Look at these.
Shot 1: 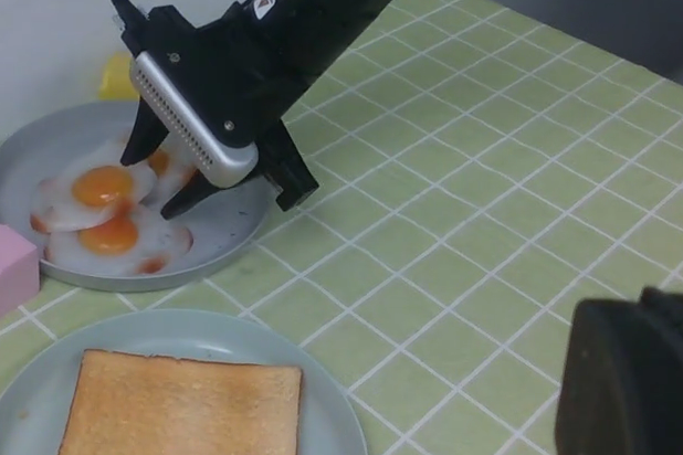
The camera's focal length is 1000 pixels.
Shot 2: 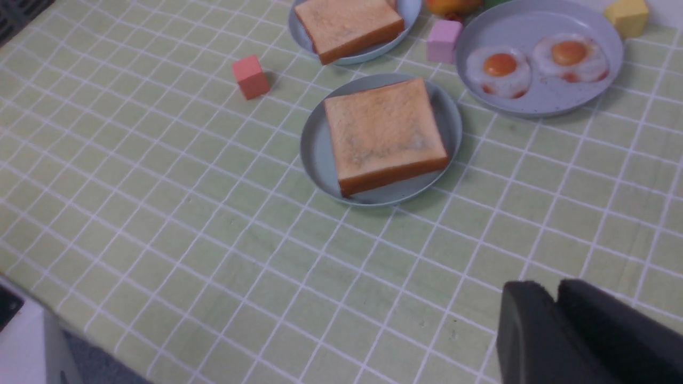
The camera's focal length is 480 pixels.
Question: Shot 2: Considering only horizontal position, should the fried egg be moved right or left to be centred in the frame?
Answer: left

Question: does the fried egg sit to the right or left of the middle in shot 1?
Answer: left

